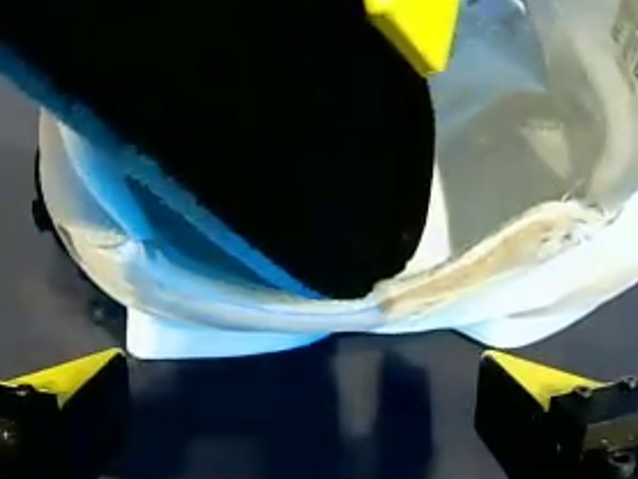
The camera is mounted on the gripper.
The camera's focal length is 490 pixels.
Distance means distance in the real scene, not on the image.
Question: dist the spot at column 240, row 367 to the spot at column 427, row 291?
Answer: About 101 millimetres

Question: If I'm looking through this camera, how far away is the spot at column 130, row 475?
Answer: About 169 millimetres

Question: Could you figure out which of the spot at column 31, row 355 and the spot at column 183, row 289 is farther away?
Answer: The spot at column 31, row 355

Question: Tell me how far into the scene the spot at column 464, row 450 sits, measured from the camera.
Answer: About 191 millimetres

